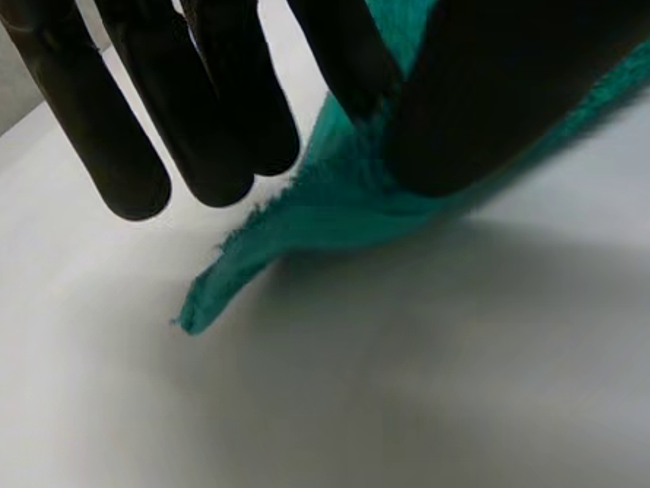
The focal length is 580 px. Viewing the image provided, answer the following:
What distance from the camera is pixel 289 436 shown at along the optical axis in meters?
0.123

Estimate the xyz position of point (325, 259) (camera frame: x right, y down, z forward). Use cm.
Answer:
(0.0, 0.4, 16.0)

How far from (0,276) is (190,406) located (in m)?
0.154

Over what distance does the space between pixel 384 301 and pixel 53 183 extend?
0.246m

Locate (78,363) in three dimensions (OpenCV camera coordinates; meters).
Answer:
(-0.074, 0.036, 0.169)

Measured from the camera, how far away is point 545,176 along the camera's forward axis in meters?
0.148

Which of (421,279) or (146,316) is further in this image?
(146,316)

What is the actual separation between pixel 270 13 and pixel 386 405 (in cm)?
29.9

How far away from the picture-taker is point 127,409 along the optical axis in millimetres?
147

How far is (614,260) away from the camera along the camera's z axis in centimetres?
12.4

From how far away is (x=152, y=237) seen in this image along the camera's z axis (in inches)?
8.34

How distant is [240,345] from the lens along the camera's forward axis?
14.8 cm

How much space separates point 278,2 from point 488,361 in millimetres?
316

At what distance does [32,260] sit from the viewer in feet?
0.791

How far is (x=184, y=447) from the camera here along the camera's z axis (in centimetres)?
13.0

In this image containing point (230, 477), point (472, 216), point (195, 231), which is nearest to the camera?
point (230, 477)

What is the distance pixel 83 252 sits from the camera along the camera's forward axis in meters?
0.223

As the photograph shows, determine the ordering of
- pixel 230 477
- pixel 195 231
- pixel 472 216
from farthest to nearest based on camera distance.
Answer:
1. pixel 195 231
2. pixel 472 216
3. pixel 230 477

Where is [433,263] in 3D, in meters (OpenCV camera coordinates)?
(0.026, 0.005, 0.143)

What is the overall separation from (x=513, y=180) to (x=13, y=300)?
0.188m

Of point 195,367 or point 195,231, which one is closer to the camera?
point 195,367
